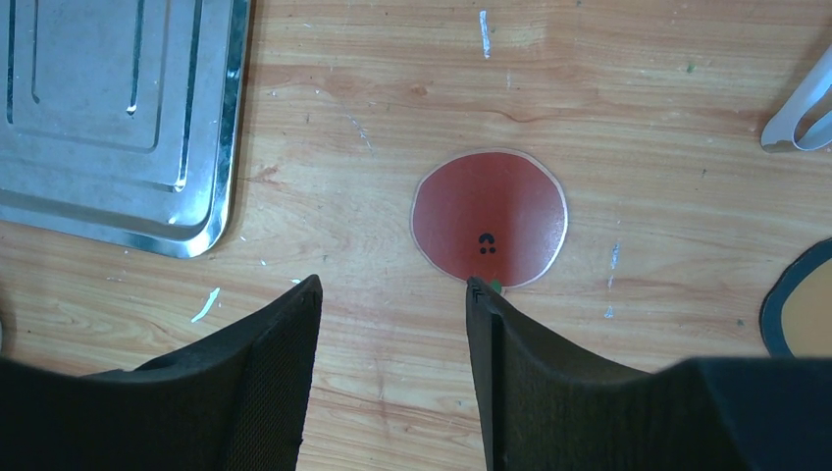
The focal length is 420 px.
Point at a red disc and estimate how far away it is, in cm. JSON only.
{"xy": [490, 205], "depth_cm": 24.3}
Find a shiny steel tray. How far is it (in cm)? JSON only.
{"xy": [120, 80], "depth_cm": 28.7}
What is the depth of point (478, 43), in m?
0.24
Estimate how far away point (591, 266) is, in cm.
23.5
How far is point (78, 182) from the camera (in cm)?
30.2
